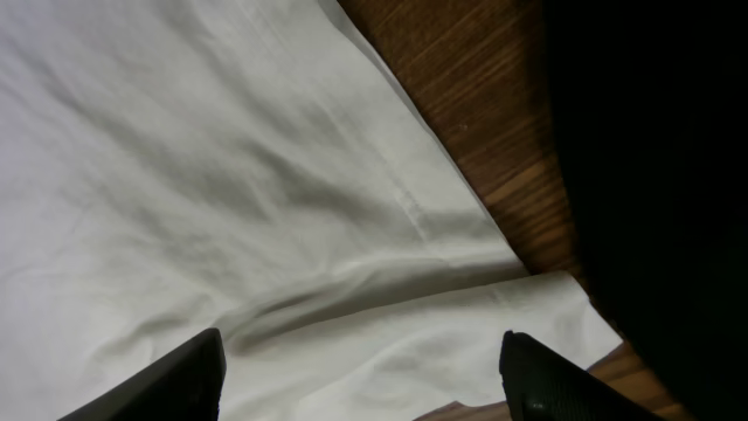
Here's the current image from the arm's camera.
does the gripper's pointing line pass within 40 millimetres of the white fabric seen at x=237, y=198 no
What's the along-axis gap between the gripper tips and the white fabric? 84 millimetres along the approach axis.
